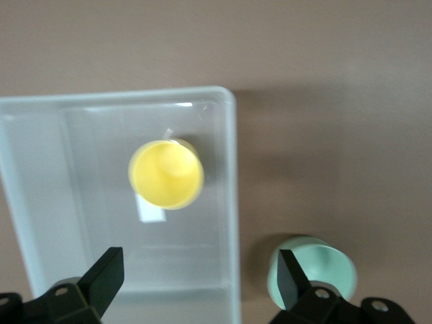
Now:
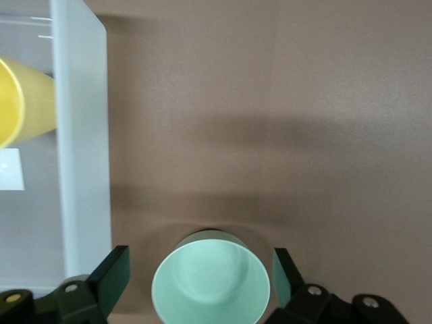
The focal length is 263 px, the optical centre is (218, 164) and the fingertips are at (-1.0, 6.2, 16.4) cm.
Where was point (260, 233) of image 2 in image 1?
[338, 234]
